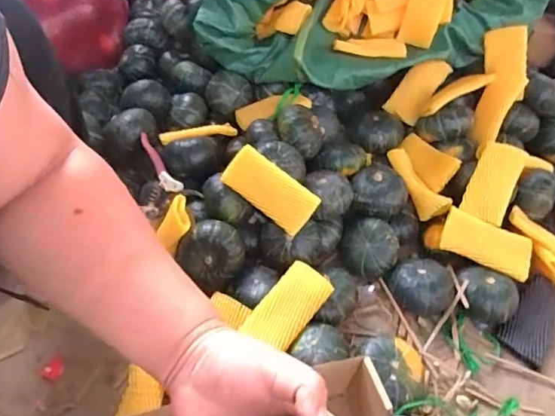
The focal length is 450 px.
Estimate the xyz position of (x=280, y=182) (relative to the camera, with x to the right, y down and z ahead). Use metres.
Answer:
(0.004, -0.039, 0.690)

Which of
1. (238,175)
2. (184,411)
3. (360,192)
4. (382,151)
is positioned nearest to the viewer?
(184,411)

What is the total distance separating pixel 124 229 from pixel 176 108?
1.938 feet

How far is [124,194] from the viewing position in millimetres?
339

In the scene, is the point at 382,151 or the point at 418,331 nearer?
the point at 418,331

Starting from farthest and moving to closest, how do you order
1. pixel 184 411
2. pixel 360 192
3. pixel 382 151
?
pixel 382 151 > pixel 360 192 > pixel 184 411

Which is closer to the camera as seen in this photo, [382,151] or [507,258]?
[507,258]

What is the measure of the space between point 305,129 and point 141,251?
1.631ft

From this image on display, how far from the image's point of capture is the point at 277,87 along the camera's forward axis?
0.921 m

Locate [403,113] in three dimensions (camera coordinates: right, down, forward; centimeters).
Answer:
(25.6, -19.3, 92.0)

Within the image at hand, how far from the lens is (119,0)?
1.047m

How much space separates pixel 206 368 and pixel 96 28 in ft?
3.080

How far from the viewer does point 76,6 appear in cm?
94.2

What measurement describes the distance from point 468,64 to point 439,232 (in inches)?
15.32

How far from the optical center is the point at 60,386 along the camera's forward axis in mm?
617

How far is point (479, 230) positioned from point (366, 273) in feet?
0.632

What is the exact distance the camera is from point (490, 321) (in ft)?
2.343

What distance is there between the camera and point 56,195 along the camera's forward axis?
0.291m

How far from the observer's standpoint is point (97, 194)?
318 mm

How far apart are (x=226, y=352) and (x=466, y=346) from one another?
51.8cm

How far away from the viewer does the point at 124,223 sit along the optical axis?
32.0cm

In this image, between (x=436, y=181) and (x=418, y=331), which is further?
(x=436, y=181)

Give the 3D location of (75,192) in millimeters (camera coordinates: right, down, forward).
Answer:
(-136, -11, 302)
